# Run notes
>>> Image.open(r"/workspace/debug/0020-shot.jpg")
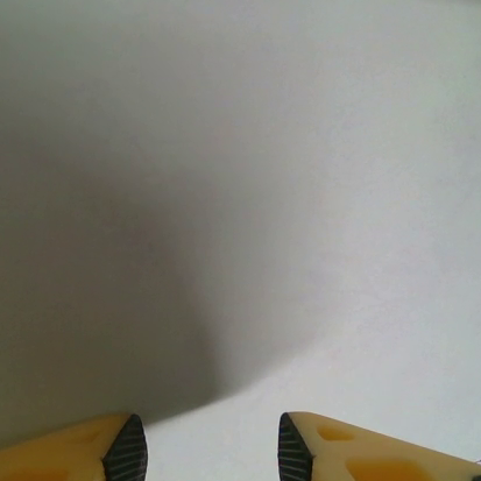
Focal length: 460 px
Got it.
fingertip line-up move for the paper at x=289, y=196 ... Right: 1.7 centimeters, up: 4.3 centimeters.
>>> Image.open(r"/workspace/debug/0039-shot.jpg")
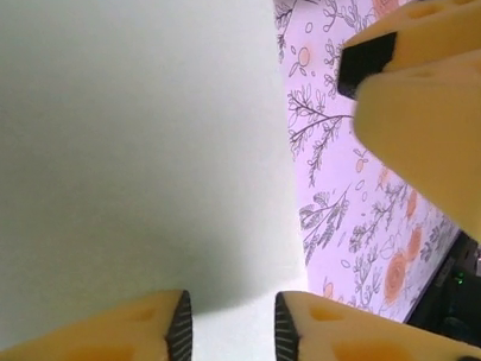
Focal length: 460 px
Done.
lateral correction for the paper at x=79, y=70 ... Left.
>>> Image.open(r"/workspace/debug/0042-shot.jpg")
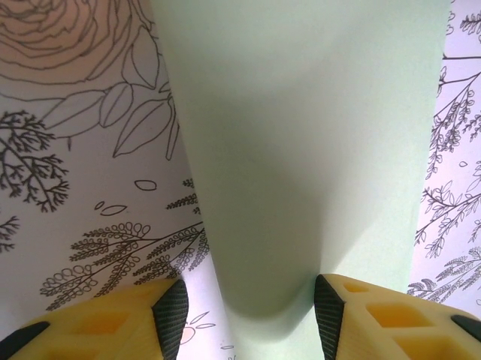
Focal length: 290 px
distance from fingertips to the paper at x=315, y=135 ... 5.2 centimeters.
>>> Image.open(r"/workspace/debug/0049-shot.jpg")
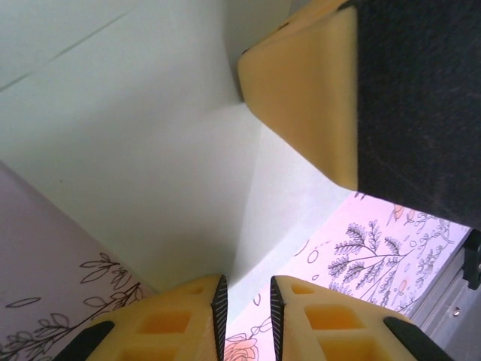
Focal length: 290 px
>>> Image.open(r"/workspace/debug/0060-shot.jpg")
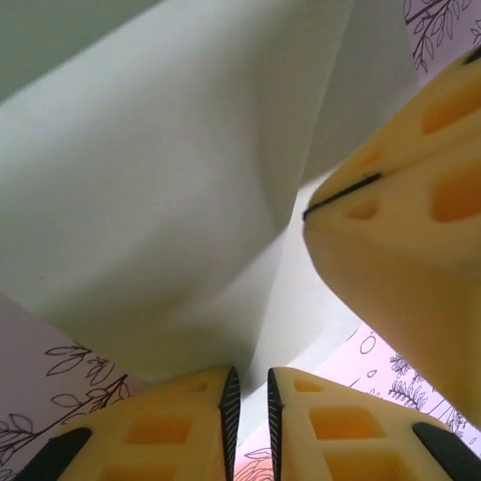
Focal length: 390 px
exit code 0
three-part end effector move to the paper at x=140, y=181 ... Left: 2.1 centimeters, up: 5.1 centimeters, back: 0.1 centimeters.
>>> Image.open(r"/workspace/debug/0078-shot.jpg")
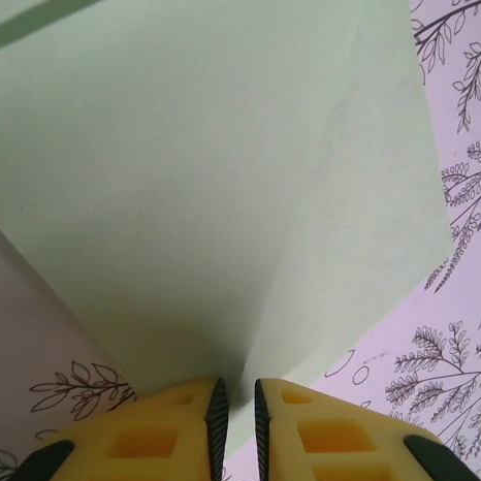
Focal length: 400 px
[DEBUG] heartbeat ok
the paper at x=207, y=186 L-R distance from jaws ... Left: 0.6 centimeters.
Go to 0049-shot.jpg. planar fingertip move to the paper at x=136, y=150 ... Left: 2.7 centimeters, up: 4.8 centimeters.
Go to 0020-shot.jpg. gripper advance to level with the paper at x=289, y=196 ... 2.5 centimeters.
